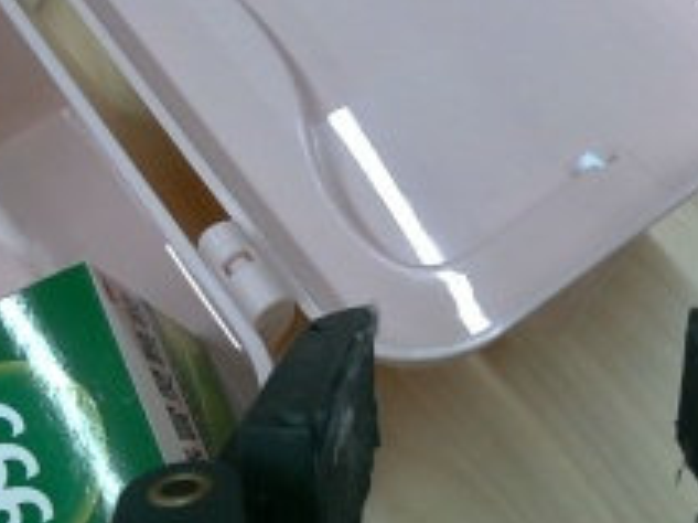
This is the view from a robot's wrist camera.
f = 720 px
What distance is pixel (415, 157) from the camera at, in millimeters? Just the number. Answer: 174
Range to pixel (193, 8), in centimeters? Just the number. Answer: 18.9
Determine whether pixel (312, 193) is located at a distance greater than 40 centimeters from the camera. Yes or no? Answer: No.
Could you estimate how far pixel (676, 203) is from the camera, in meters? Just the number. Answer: 0.144
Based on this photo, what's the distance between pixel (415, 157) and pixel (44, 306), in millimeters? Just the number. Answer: 104
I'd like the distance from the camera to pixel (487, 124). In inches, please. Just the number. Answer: 7.0
